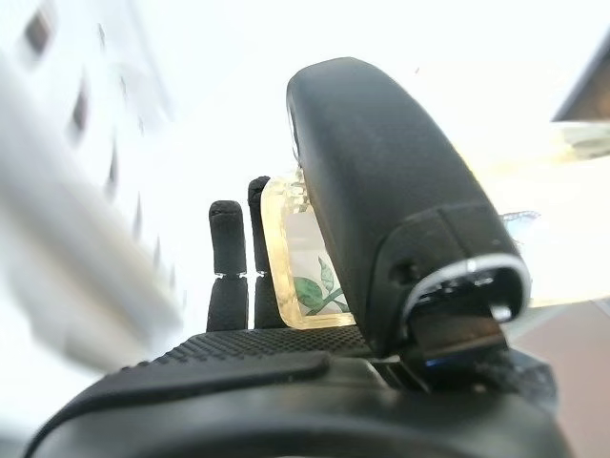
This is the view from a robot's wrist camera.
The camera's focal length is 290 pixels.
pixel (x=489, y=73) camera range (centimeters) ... 26
